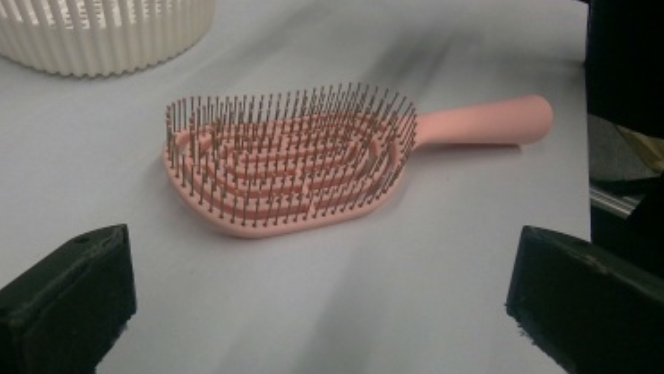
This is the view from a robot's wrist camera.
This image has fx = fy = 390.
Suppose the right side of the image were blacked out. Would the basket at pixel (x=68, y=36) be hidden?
no
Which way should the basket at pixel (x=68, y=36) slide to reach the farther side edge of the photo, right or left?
right
